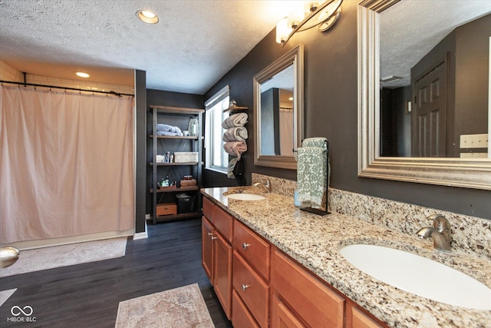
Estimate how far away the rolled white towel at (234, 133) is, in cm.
238.7
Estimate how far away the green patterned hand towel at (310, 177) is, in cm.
121.9
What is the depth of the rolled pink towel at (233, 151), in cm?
241.0
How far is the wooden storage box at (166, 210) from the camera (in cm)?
369.5
